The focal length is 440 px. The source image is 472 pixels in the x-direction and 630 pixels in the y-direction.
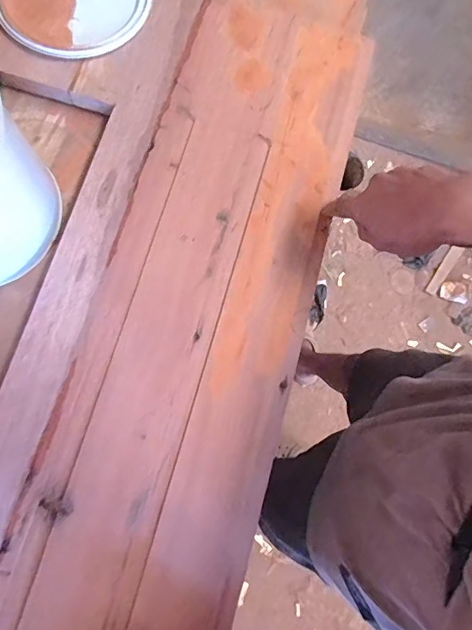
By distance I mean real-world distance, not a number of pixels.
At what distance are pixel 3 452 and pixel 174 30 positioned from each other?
1.599 ft

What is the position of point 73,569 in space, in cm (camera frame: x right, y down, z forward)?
(-14.5, 22.5, 40.2)

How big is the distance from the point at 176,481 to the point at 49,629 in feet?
0.520

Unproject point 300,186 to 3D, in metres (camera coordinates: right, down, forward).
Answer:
(0.071, -0.142, 0.474)

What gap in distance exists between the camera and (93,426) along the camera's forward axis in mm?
422

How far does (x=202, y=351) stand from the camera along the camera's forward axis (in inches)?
17.54

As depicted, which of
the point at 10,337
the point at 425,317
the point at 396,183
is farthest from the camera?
the point at 425,317

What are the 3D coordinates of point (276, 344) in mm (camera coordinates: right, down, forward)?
(41, 30, 455)

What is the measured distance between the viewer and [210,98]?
1.587 feet

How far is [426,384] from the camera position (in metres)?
0.569

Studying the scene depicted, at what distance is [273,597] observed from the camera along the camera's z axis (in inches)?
51.74

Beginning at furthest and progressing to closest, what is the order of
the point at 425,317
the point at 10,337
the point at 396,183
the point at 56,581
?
1. the point at 425,317
2. the point at 10,337
3. the point at 56,581
4. the point at 396,183

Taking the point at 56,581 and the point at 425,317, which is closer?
the point at 56,581

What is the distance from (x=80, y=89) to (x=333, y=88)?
0.292 m

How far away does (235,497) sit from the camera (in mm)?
419

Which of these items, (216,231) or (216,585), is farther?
(216,231)

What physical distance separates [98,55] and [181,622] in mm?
579

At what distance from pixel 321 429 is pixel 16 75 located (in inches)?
48.48

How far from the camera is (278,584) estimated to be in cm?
132.0

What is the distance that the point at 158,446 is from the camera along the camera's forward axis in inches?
16.76

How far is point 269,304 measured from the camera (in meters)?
0.457

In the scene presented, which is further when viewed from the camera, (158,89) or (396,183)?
(158,89)

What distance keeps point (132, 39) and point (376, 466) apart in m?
0.560
